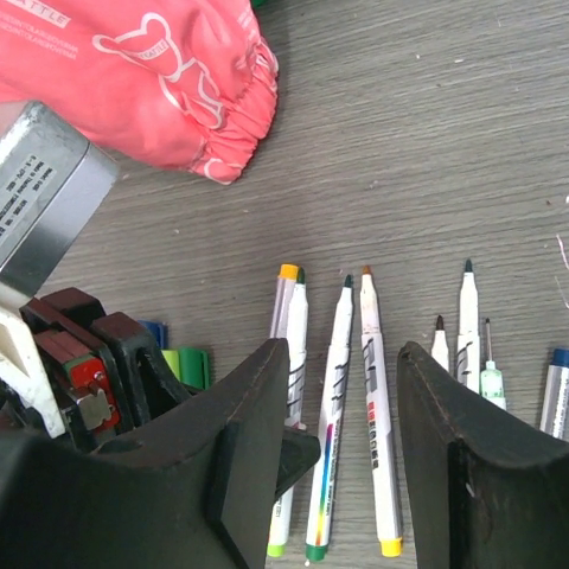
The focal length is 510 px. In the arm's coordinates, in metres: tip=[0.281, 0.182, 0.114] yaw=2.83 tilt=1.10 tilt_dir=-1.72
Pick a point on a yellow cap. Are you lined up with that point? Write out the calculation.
Yellow cap: at (391, 544)
Going straight down, the gripper lands at: (407, 368)
Error right in the image ≈ -0.008 m
Error up in the image ≈ -0.077 m
Image right, in the arm's axes = (cos(yaw), sin(yaw)) = (cos(2.83), sin(2.83)) = (-0.952, 0.307)
Image up, in the arm's axes = (-sin(yaw), cos(yaw)) = (-0.307, -0.952)
Move = error right * image right + error up * image up = -0.008 * (-0.952, 0.307) + (-0.077) * (-0.307, -0.952) = (0.031, 0.071) m
Target = tip + move = (0.281, 0.182) + (0.031, 0.071) = (0.312, 0.253) m
Distance to move = sqrt(0.031^2 + 0.071^2) = 0.077 m
Lined up (within 0.02 m)? 0.077 >= 0.02, so no
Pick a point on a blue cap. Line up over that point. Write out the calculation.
Blue cap: at (563, 358)
Going straight down, the gripper lands at: (407, 368)
Error right in the image ≈ 0.068 m
Error up in the image ≈ 0.003 m
Image right, in the arm's axes = (cos(yaw), sin(yaw)) = (cos(2.83), sin(2.83)) = (-0.952, 0.307)
Image up, in the arm's axes = (-sin(yaw), cos(yaw)) = (-0.307, -0.952)
Move = error right * image right + error up * image up = 0.068 * (-0.952, 0.307) + 0.003 * (-0.307, -0.952) = (-0.066, 0.018) m
Target = tip + move = (0.281, 0.182) + (-0.066, 0.018) = (0.215, 0.200) m
Distance to move = sqrt((-0.066)^2 + 0.018^2) = 0.068 m
Lined up before the move (within 0.02 m)? 0.068 >= 0.02, so no
